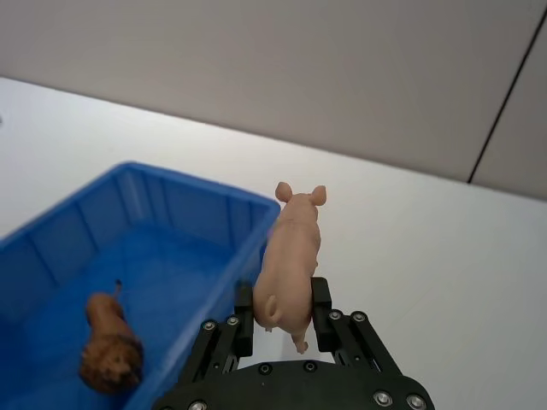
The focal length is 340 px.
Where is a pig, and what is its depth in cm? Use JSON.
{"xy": [282, 292], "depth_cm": 16.0}
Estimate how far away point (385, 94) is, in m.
0.436
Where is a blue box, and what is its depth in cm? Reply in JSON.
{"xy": [179, 237], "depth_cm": 35.7}
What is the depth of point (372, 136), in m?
0.476
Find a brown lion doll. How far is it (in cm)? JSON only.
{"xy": [111, 366], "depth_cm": 18.7}
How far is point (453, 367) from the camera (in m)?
0.257
